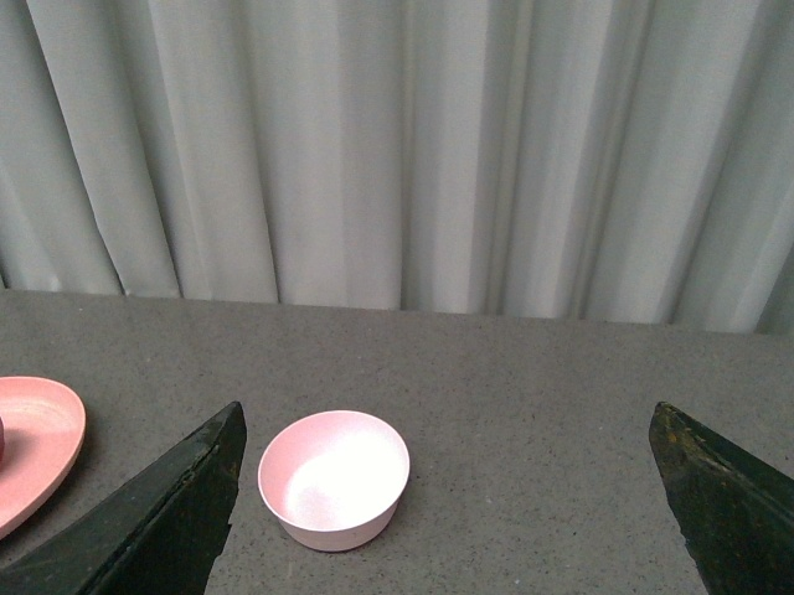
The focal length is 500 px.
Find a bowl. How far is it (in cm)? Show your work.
Pixel: (331, 479)
Edges: (283, 528), (388, 424)
Size in pixels = √((388 - 283)² + (528 - 424)²) = 148 px
Real size ≈ 12.6 cm
Depth = focal length · real size / size in pixels = 500 · 12.6 / 148 = 42.6 cm
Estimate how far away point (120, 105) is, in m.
0.569
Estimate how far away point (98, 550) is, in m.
0.062
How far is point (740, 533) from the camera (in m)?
0.077
